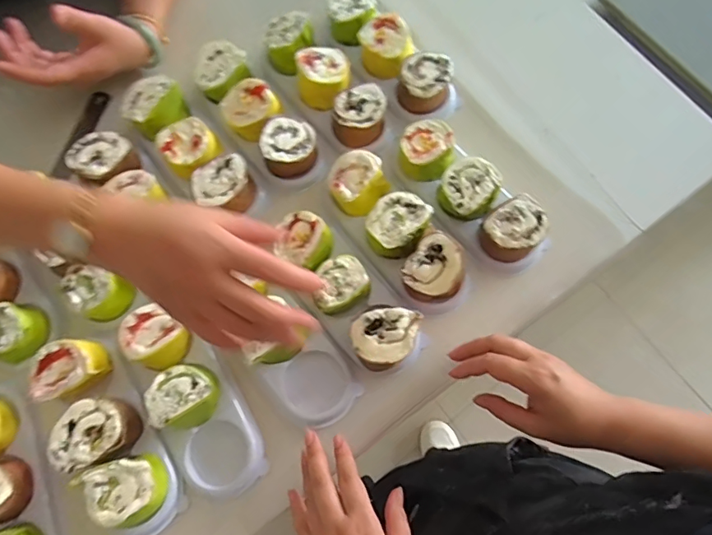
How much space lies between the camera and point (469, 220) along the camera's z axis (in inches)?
21.60

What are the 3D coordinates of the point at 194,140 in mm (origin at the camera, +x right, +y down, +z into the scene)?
(-179, -141, 543)

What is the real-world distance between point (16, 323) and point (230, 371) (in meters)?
0.219

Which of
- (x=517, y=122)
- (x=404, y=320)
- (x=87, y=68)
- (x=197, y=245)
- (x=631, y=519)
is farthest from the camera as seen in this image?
(x=517, y=122)

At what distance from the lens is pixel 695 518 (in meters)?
0.253

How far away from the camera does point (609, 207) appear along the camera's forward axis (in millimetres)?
563

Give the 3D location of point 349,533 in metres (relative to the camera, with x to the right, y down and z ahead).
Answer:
(-0.006, 0.216, 0.399)

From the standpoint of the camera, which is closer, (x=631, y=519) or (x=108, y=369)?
(x=631, y=519)

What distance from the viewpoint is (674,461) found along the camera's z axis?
40.7cm

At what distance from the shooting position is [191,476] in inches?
19.06

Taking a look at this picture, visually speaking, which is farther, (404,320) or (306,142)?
(306,142)

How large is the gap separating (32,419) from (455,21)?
2.199 ft

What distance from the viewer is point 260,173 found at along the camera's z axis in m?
0.589

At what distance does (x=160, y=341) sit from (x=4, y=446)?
18.8 centimetres

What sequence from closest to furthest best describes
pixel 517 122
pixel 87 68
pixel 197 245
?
pixel 197 245, pixel 87 68, pixel 517 122

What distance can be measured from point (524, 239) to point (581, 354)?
1178mm

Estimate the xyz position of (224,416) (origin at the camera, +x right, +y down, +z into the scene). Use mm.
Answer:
(-132, 149, 491)

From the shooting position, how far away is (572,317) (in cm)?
150.3

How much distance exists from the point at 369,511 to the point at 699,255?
5.228 ft

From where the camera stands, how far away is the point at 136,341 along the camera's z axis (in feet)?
1.567

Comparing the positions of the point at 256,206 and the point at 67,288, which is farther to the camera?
the point at 256,206

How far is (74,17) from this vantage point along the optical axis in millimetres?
493

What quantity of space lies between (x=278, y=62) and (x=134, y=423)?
0.437 meters
